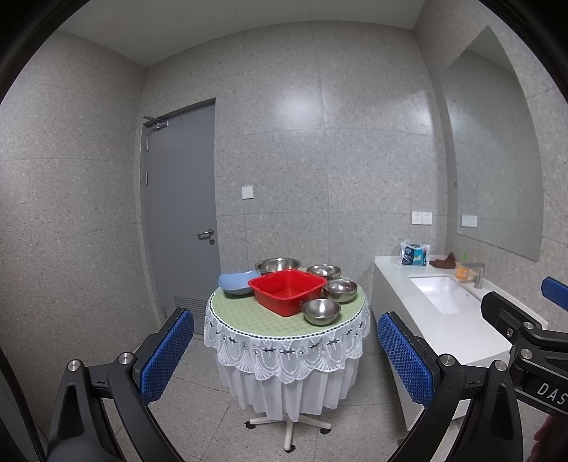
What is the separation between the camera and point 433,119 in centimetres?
123.6

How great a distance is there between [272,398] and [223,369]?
195 mm

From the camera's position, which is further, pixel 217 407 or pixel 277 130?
pixel 277 130

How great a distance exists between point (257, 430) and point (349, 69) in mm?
2541

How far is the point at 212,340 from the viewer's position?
0.653 metres

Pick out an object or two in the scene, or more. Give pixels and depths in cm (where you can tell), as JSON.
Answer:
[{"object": "red basin", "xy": [287, 291]}, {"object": "largest", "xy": [278, 265]}, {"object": "pale blue bowl", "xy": [237, 282], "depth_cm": 82.1}, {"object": "round table", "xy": [245, 322], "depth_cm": 61.9}]

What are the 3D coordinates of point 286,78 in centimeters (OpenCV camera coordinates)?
(1.8, -119.4, 142.0)

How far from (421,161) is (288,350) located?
1500 mm

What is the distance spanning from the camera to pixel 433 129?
124.7 cm

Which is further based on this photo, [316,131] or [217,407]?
[316,131]

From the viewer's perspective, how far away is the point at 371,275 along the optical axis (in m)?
1.456

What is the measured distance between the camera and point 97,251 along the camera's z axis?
1305 mm

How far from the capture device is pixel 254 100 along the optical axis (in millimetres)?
1479

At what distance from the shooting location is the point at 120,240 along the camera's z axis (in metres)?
1.560

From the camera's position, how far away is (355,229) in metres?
1.451

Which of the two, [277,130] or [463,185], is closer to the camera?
[463,185]

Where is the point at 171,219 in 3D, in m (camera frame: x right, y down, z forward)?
(-0.980, -0.109, 1.751)

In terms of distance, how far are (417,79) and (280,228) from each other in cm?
167.5
